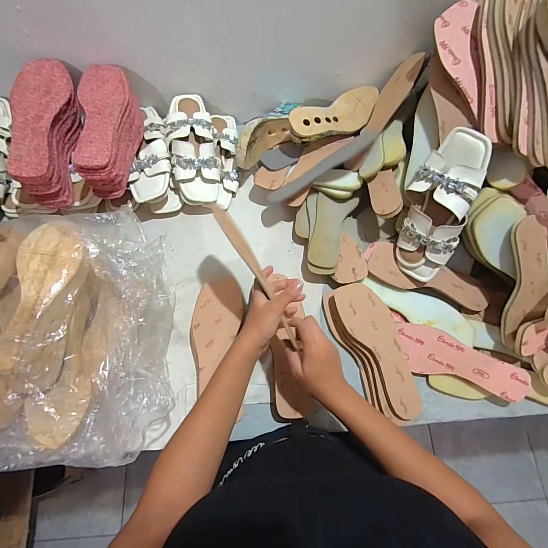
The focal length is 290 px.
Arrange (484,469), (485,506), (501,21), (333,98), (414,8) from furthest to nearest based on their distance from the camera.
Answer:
1. (484,469)
2. (333,98)
3. (414,8)
4. (501,21)
5. (485,506)

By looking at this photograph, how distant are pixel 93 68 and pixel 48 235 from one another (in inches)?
15.04

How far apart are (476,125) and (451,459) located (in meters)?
1.28

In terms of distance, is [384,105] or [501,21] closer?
[501,21]

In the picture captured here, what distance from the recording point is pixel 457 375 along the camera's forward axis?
0.52 meters

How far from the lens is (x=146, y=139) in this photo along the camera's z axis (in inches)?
24.45

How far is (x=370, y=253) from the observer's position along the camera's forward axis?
0.58 meters

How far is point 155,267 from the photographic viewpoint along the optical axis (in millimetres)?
528

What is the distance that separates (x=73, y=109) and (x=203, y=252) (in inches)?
14.69

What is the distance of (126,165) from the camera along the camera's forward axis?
56.2cm

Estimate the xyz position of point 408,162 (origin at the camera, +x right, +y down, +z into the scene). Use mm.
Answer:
(256, -211, 561)

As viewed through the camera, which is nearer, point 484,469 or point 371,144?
point 371,144

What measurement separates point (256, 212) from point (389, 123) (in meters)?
0.34

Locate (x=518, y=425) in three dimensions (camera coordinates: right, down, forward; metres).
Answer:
(1.011, 0.626, 1.218)

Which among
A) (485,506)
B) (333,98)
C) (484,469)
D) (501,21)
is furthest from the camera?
(484,469)

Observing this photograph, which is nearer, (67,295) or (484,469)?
(67,295)

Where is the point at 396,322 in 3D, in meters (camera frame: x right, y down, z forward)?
(0.234, 0.092, 0.562)

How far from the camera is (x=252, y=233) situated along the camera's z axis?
2.043 ft

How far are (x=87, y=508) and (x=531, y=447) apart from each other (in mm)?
1760

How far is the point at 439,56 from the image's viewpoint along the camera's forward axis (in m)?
0.48

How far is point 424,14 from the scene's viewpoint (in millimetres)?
527

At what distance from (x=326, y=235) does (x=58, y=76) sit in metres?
0.58

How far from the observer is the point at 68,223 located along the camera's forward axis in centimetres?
41.5
